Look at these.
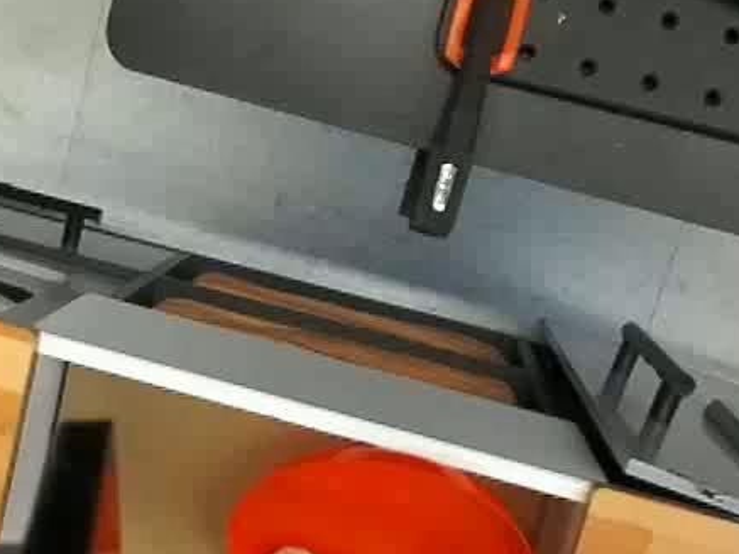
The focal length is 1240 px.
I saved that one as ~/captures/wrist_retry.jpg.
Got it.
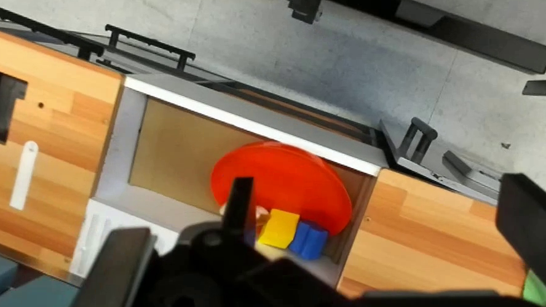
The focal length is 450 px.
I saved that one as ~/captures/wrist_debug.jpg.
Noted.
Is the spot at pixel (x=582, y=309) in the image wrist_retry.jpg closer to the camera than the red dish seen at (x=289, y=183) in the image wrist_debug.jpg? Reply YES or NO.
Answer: NO.
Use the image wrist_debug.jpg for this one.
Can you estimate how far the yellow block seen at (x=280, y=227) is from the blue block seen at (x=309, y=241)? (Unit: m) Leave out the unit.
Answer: 0.05
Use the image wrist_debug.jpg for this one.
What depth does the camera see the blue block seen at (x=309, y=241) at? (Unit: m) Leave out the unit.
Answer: 0.60
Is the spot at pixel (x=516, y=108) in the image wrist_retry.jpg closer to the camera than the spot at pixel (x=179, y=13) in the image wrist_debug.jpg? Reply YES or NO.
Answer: YES.
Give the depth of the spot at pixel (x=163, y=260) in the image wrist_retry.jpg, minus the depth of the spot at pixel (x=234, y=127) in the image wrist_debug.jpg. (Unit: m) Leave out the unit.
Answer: 0.66
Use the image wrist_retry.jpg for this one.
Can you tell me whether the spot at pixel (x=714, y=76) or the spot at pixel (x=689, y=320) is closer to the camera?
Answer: spot at pixel (x=714, y=76)
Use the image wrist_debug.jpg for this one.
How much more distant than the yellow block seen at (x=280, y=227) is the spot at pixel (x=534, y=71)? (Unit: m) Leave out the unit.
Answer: 0.38
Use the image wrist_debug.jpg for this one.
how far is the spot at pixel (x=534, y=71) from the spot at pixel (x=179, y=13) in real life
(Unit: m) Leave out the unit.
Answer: 0.89
